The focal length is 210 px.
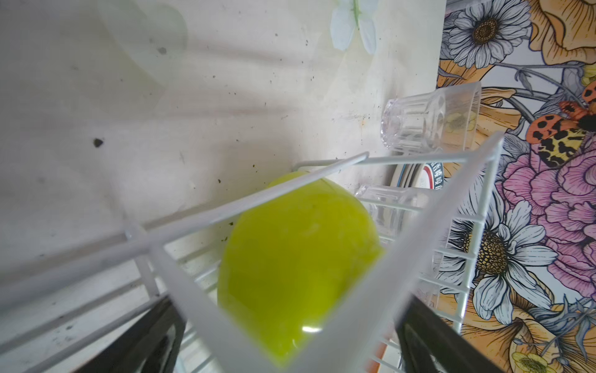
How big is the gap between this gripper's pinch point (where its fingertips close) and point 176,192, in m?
0.077

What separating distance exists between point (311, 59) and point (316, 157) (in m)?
0.074

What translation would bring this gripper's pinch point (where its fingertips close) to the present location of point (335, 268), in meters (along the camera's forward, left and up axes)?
(0.001, -0.021, 0.013)

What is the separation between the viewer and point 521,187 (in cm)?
43.0

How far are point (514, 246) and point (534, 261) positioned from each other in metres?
0.037

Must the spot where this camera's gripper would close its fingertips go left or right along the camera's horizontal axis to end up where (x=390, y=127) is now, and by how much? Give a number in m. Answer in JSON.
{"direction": "right", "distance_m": 0.132}

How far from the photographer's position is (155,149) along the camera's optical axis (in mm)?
102

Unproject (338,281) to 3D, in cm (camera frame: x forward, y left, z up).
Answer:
(9.3, -2.1, -4.2)

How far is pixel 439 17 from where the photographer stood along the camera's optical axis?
38.3cm

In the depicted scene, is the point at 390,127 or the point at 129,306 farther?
the point at 390,127

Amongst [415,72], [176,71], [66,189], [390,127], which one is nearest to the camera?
[66,189]

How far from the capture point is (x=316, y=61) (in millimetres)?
171

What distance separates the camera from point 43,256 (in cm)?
8.2

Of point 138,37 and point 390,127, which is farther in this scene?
point 390,127

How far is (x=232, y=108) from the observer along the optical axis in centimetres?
12.7

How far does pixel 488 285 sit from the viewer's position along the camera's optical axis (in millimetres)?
503

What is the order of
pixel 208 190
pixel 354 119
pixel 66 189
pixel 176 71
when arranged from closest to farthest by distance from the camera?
1. pixel 66 189
2. pixel 176 71
3. pixel 208 190
4. pixel 354 119

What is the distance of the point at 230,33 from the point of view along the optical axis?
0.119 m

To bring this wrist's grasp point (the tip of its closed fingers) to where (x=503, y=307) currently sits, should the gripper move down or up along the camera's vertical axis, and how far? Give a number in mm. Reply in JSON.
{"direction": "down", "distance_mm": 230}

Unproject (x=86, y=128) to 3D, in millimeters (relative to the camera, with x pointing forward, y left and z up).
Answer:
(84, 82, 19)

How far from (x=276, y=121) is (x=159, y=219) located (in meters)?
0.093

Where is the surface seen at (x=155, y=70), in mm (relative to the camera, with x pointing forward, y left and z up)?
(98, 63, 48)

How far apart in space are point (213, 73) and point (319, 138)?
103 millimetres

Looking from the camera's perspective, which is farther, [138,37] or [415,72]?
[415,72]

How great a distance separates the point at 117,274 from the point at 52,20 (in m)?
0.098

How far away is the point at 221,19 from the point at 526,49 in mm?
570

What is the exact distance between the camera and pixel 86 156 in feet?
0.281
